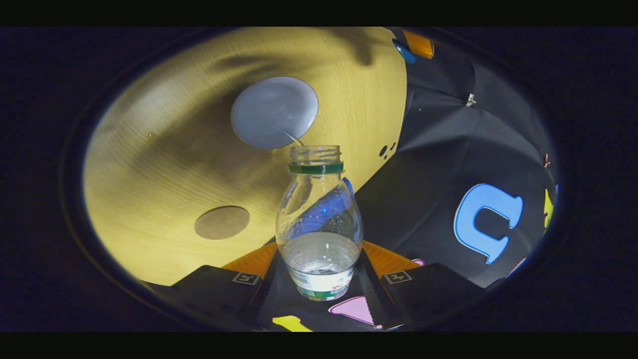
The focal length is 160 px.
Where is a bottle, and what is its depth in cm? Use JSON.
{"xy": [317, 228], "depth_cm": 9.5}
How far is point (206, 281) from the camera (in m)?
0.061
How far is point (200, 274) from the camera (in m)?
0.065
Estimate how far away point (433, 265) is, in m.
0.073
